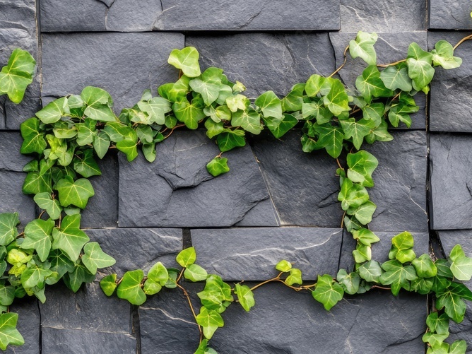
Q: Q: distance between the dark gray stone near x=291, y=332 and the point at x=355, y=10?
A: About 0.411 m apart.
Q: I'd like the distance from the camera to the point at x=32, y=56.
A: The camera is 0.783 m from the point at x=32, y=56.
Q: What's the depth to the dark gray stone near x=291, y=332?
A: Depth: 0.824 m.
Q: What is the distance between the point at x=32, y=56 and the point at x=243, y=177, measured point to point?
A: My estimate is 0.297 m.
